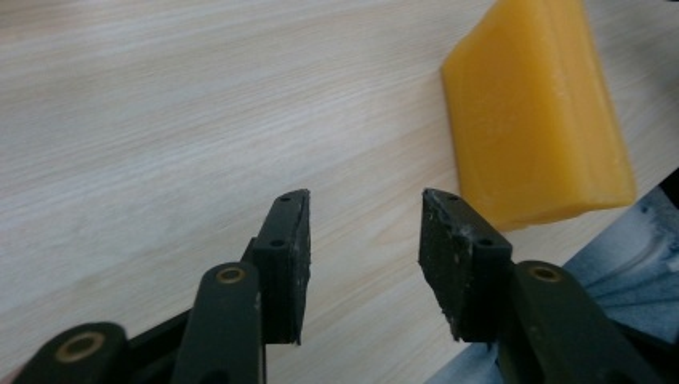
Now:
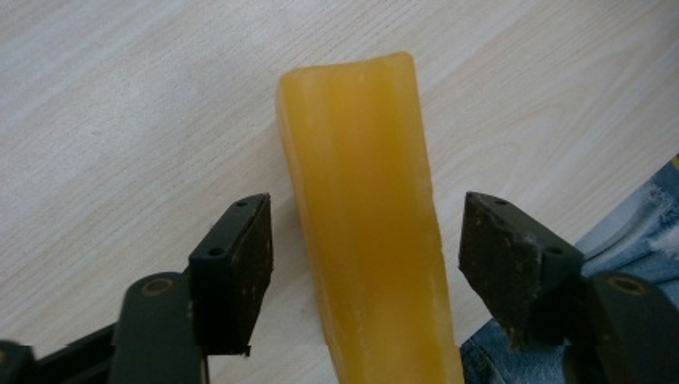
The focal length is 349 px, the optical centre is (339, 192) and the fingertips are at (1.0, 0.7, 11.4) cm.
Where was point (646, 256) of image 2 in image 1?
[662, 277]
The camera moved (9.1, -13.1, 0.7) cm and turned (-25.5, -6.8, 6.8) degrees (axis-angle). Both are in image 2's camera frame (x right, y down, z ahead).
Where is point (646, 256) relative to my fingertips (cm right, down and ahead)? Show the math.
Same point in image 1: (662, 277)
Lens distortion: small
Without the rotation = (662, 277) rotated by (25.5, 6.8, -6.8) degrees = (755, 72)
Parallax in y = 72 − 256 = -184 px
Pixels from centre = 72 − 192 = -120 px
Depth = (focal length × move down − pixels from centre × move ahead) ÷ parallax = (349 × (-13.1) − (-120) × 0.7) ÷ (-184) = (-4571.9 − (-84)) ÷ (-184) = -4487.9 ÷ (-184) = 24.4 cm
Right of the camera ≈ 21.7 cm
Down from the camera ≈ 4.6 cm
From the fingertips = (right, down, depth) − fingertips = (21.7, 4.6, 24.4) − (1.0, 0.7, 11.4) = (20.7, 3.9, 13.0) cm
Would the fingertips close on that exact spot? no
